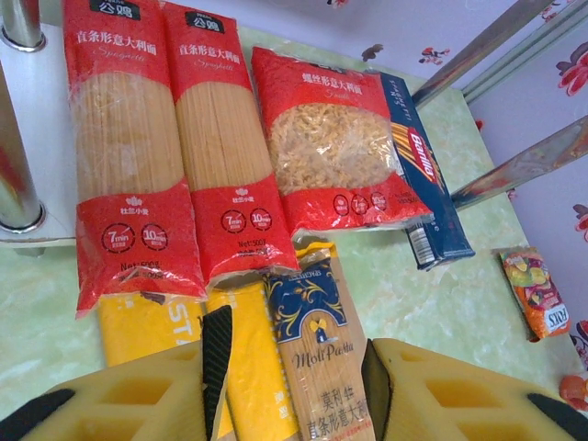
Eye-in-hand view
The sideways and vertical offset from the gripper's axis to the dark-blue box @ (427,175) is 15.4cm to the right and 9.2cm down.
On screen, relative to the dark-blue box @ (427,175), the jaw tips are lower.
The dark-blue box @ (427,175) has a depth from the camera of 43.5cm.
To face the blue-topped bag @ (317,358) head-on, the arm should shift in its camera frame down.
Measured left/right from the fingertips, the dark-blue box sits 15.4cm to the right.
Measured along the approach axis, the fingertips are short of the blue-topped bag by 16.1cm.
